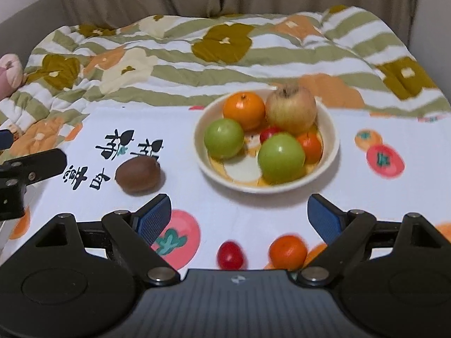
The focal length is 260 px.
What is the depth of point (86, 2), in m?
1.29
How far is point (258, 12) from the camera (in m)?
1.28
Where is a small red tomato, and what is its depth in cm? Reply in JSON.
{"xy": [230, 255], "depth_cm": 23.5}
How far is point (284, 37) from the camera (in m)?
0.90
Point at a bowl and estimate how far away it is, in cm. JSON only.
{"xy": [237, 174], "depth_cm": 33.1}
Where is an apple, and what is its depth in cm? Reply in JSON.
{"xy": [281, 156], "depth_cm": 28.9}
